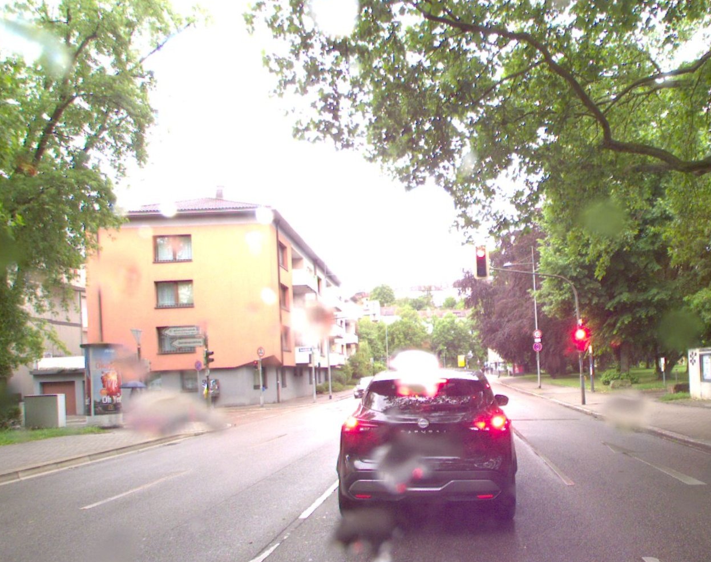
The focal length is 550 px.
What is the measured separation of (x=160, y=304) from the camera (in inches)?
1446

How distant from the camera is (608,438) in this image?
1121 cm

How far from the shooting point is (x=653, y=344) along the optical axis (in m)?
30.7

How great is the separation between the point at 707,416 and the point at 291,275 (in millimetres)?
31559

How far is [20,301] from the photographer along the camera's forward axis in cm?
1874

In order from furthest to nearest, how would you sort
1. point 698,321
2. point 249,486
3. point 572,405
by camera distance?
point 698,321
point 572,405
point 249,486

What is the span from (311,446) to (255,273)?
2440 centimetres

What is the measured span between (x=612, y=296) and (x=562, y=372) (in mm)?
27717

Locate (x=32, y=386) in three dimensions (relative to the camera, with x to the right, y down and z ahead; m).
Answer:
(-21.59, 7.42, 41.16)

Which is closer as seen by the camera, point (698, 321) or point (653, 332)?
point (698, 321)

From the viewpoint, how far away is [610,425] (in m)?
14.1

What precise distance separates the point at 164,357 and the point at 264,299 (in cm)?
697

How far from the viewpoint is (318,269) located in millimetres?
52567

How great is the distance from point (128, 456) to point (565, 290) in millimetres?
24654

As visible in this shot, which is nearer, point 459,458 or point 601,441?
point 459,458

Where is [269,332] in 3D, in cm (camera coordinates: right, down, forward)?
(-508, 326, 3515)

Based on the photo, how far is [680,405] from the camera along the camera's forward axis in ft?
54.4

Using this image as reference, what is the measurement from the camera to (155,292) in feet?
120

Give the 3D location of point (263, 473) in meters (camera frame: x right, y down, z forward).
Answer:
(-1.45, 3.08, 8.90)

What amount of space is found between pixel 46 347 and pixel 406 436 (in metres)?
20.8

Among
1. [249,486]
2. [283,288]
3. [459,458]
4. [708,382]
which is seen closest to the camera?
[459,458]

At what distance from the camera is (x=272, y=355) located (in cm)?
3489
